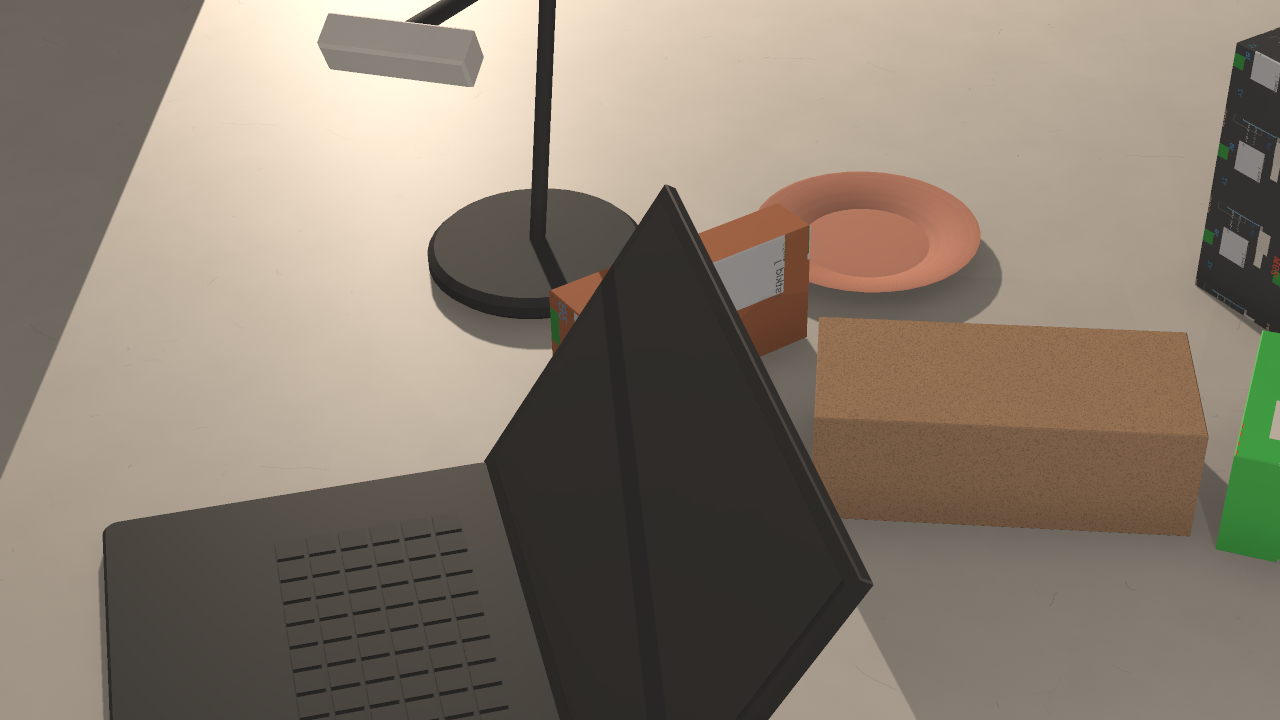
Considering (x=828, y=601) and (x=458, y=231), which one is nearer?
(x=828, y=601)

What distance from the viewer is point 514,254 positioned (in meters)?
1.451

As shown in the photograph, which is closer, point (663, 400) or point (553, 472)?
point (663, 400)

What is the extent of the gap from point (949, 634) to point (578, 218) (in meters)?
0.482

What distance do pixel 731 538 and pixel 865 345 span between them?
284mm

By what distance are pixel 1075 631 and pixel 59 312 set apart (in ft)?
2.440

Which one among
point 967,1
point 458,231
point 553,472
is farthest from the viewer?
point 967,1

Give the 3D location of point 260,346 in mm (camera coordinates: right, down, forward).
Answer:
(-263, -9, 1394)

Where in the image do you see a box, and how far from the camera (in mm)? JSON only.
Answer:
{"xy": [1009, 425], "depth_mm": 1182}

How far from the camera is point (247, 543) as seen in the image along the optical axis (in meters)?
1.208

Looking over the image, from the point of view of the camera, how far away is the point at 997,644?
1.144 metres

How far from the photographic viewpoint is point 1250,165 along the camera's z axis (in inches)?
53.11

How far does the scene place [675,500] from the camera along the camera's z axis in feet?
3.467

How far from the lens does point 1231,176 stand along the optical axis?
1368mm

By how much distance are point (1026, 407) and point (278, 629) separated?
0.456 m

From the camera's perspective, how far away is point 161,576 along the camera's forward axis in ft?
3.888

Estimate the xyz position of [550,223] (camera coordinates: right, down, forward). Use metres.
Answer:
(-0.066, -0.101, 1.484)

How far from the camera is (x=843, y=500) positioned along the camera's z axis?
1.226m
